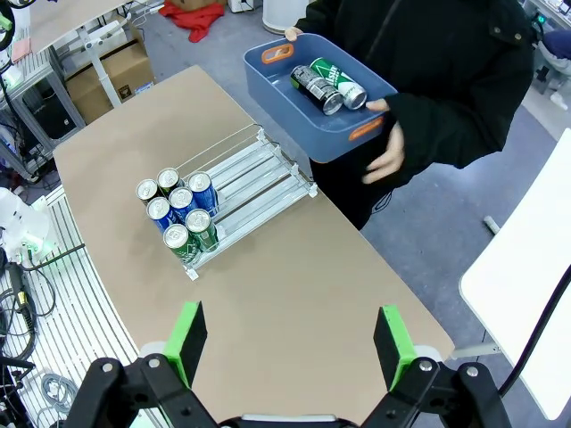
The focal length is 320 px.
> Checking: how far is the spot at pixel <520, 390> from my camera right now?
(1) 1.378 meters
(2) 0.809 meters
(1)
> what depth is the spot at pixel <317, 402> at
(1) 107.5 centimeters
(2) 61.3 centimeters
(2)
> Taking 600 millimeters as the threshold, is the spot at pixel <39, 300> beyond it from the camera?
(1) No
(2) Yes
(2)
